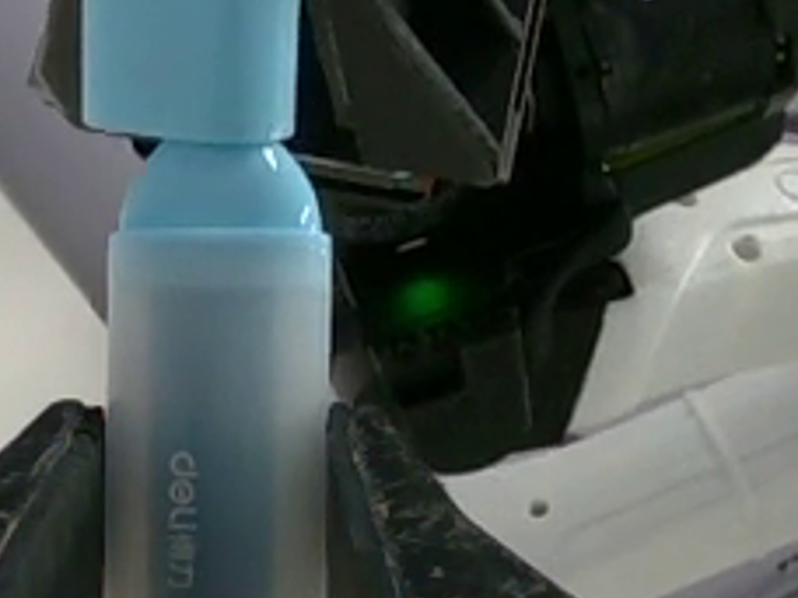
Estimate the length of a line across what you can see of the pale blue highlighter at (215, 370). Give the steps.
True size ≈ 2.2 cm
Edges: (109, 372), (325, 368)
Size in pixels = √((325 − 109)² + (372 − 368)²) = 216 px
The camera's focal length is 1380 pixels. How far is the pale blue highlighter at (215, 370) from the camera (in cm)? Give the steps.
Depth = focal length × true size ÷ size in pixels = 1380 × 2.2 ÷ 216 = 14.1 cm
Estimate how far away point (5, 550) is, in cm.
9.9
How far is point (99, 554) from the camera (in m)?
0.130
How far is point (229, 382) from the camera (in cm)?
13.7
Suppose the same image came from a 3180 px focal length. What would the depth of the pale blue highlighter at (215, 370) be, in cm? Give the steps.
Depth = focal length × true size ÷ size in pixels = 3180 × 2.2 ÷ 216 = 32.4 cm
